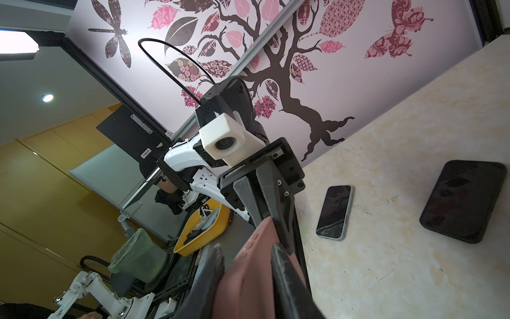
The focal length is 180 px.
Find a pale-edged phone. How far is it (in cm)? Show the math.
Pixel: (335, 211)
Edges: (329, 238), (341, 185)
Size in the image = √((341 - 329)² + (238 - 185)²) = 54 px
Actual size ≈ 14.6 cm
Depth = focal length · actual size / size in the image = 180 · 14.6 / 54 = 48.7 cm
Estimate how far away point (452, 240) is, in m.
0.295
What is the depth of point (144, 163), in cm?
87.8
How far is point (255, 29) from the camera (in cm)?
58.6
